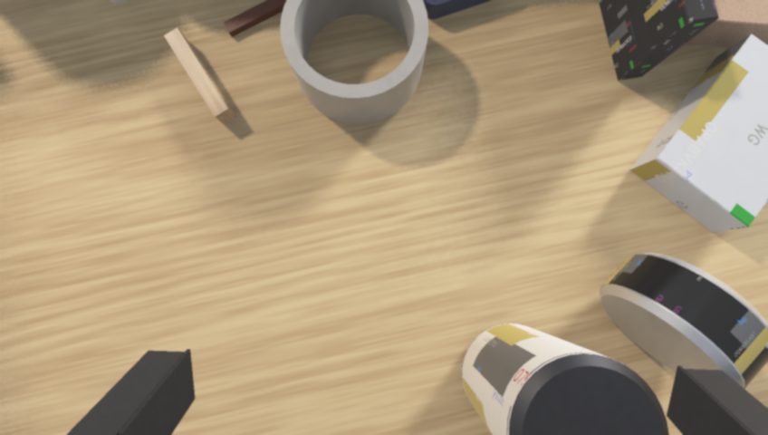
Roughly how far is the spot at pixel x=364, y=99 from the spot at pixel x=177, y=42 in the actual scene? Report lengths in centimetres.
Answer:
about 14.5 cm
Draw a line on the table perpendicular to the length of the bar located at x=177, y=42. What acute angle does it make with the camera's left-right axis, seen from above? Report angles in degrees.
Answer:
about 32 degrees
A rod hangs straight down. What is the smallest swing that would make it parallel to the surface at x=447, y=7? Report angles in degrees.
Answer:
about 0 degrees
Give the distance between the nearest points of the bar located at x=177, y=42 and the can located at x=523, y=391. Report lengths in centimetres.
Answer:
about 22.9 cm
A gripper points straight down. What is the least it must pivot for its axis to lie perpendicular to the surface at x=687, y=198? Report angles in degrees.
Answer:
about 90 degrees
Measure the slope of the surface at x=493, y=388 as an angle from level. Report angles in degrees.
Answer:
about 90 degrees
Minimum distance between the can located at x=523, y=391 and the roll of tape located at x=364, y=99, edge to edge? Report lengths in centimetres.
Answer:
about 16.4 cm
